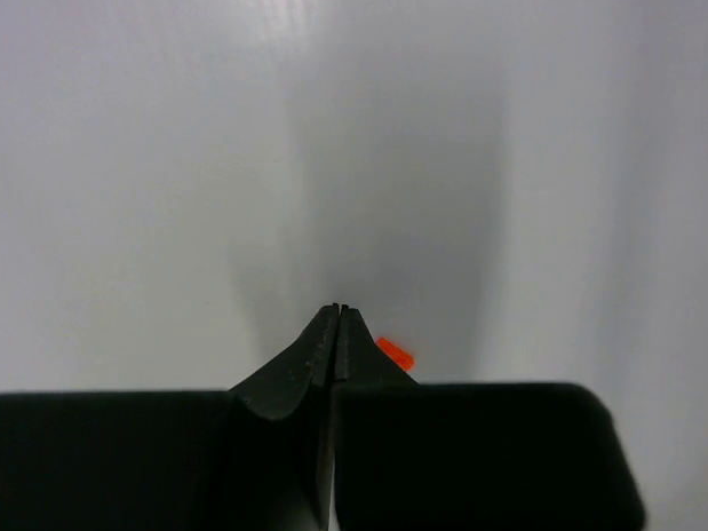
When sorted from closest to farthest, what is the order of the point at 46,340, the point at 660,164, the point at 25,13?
1. the point at 25,13
2. the point at 660,164
3. the point at 46,340

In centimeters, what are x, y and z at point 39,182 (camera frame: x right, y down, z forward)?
(-9.4, -2.5, 13.4)

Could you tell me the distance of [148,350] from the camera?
15.9 cm

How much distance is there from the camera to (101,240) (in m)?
0.14

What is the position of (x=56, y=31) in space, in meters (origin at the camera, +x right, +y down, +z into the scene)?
(-0.078, -0.062, 0.118)

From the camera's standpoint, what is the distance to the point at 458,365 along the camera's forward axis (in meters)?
0.17

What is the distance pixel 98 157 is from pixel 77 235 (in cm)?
2.7

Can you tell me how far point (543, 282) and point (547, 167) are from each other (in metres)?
0.04

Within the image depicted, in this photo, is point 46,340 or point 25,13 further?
point 46,340

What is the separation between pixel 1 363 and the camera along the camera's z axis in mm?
160

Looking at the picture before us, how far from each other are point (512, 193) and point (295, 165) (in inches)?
2.67

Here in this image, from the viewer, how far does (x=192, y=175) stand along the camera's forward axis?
5.28 inches

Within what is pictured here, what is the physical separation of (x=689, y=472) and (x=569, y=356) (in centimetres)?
9.2

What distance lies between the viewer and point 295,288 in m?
0.15

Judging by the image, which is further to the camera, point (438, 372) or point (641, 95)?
point (438, 372)

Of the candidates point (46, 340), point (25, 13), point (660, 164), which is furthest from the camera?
point (46, 340)

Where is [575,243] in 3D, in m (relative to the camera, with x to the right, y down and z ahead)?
(0.073, -0.007, 0.146)

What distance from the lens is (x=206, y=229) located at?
0.464ft

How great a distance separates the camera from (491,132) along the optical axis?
131mm

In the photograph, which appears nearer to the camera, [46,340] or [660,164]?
[660,164]

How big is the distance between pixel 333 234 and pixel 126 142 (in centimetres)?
6.6

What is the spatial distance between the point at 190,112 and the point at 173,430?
11.4 centimetres

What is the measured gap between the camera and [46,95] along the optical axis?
12.4 cm
